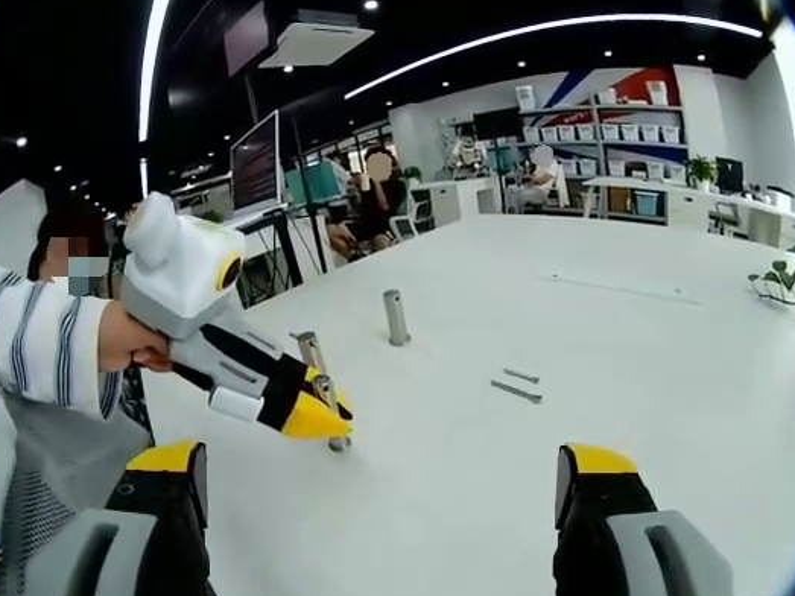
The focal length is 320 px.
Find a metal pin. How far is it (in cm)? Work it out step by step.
Pixel: (394, 303)
Edge pixels: (392, 289), (400, 345)
Size in pixels = √((400 − 392)² + (345 − 289)²) = 57 px
Real size ≈ 6.8 cm
Depth = focal length × real size / size in pixels = 320 × 6.8 / 57 = 38.2 cm
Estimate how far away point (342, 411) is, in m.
0.227
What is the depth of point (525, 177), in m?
3.889
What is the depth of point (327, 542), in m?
0.164
